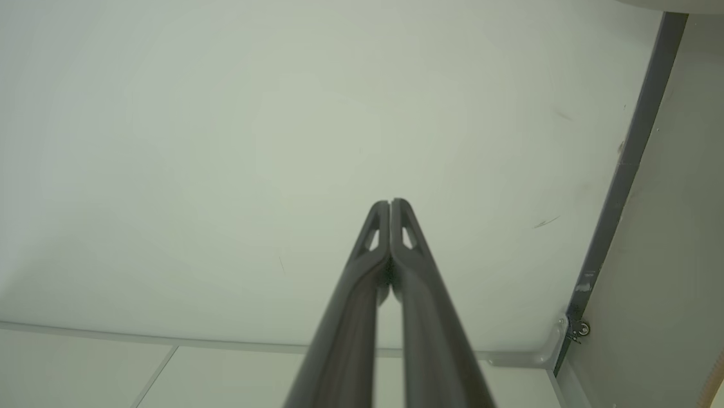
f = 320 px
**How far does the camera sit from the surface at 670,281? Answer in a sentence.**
It's roughly 0.602 meters from the lens.

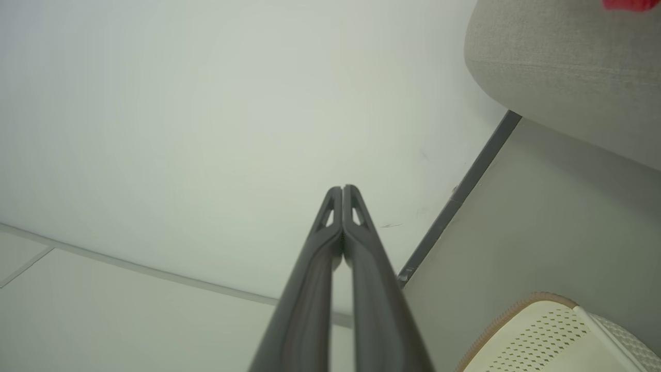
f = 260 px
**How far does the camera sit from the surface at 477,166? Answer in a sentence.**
It's roughly 0.775 meters from the lens.

